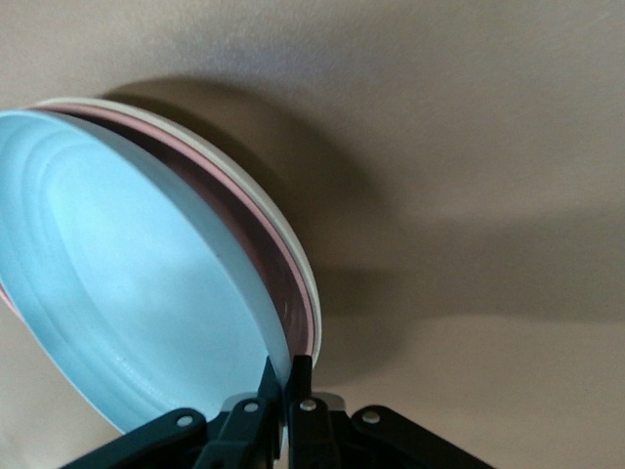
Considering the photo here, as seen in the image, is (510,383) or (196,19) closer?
(196,19)

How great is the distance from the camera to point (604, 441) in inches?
7.25

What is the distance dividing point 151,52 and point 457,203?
0.14 meters

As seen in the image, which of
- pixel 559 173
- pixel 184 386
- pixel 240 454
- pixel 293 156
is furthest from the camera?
pixel 184 386

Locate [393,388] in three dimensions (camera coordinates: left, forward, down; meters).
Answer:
(-0.045, 0.217, 0.088)

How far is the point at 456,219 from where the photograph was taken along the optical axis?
0.15 metres

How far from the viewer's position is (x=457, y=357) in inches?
7.42

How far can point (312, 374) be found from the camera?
9.15 inches

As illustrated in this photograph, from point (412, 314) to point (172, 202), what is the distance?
12.3cm

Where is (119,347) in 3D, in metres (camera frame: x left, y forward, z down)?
(0.112, 0.215, 0.064)

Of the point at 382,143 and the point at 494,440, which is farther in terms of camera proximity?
the point at 494,440

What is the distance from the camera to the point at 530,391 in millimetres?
184

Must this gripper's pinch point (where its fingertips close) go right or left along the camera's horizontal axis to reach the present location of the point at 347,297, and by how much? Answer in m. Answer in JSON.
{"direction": "right", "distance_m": 0.027}

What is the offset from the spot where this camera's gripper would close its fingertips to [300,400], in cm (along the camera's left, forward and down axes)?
(-0.6, -4.4, -0.8)

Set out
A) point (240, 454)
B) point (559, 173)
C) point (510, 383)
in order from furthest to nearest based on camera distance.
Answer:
point (510, 383)
point (559, 173)
point (240, 454)

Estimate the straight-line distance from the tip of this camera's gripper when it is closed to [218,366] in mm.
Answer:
51

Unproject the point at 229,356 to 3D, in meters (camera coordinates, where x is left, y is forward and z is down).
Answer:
(0.043, 0.189, 0.060)

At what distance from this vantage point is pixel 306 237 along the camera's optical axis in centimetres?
17.9

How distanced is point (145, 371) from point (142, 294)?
5.5 centimetres

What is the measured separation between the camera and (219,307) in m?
0.18

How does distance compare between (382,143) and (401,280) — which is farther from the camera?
(401,280)

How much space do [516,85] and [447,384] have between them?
151 millimetres

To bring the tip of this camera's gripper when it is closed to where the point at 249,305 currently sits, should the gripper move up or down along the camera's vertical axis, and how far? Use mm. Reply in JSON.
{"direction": "up", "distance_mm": 37}

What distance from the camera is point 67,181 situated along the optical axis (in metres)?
0.16

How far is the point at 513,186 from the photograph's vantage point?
0.14m

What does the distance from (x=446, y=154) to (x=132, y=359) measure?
0.652 feet

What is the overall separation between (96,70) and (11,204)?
0.07m
